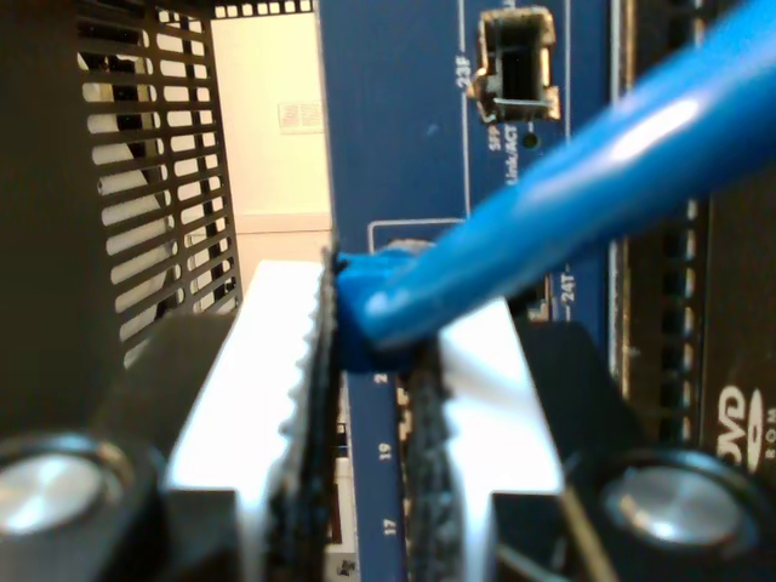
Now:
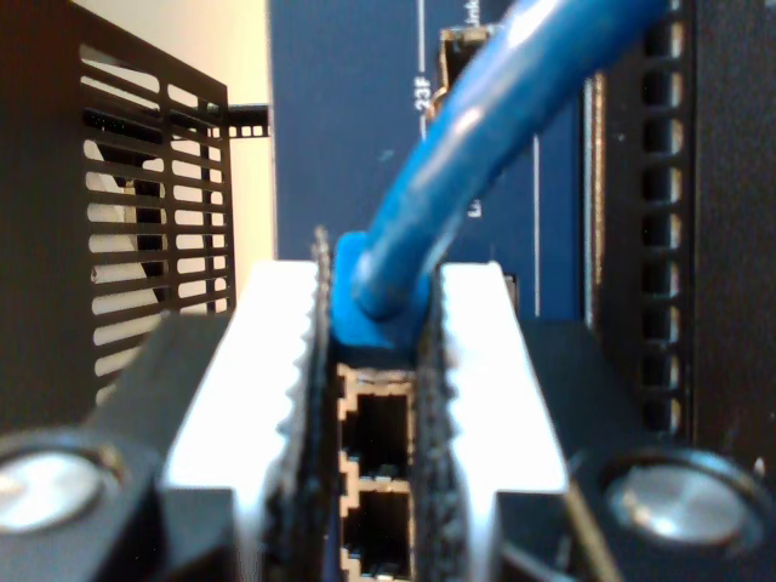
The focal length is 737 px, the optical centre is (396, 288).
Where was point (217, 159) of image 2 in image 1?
[202, 53]
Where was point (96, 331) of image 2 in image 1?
[108, 240]
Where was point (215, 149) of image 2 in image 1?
[199, 43]
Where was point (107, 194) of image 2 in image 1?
[104, 104]
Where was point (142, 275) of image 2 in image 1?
[143, 182]
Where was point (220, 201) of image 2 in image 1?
[208, 98]
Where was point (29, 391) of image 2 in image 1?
[54, 305]
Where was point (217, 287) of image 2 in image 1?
[212, 186]
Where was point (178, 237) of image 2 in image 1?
[173, 139]
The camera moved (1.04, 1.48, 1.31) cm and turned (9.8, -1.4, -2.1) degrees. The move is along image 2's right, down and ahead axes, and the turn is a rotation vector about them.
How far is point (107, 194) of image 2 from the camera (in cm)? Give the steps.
Match in image 1: (104, 104)
Lens distortion: small
Without the rotation = (104, 104) rotated by (-9.8, 1.4, 2.1) degrees = (137, 225)
Shift in y = 225 − 194 = 31 px
Pixels from centre = 225 − 288 = -63 px
Depth = (focal length × move down − pixels from centre × move ahead) / shift = (737 × 1.48 − (-63) × 1.31) / 31 = (1090.76 − (-82.53)) / 31 = 1173.29 / 31 = 37.8 cm
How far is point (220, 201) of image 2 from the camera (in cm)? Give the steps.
Match in image 1: (208, 98)
Lens distortion: small
Without the rotation = (208, 98) rotated by (-9.8, 1.4, 2.1) degrees = (237, 223)
Shift in y = 223 − 201 = 22 px
Pixels from centre = 223 − 288 = -65 px
Depth = (focal length × move down − pixels from centre × move ahead) / shift = (737 × 1.48 − (-65) × 1.31) / 22 = (1090.76 − (-85.15)) / 22 = 1175.91 / 22 = 53.5 cm
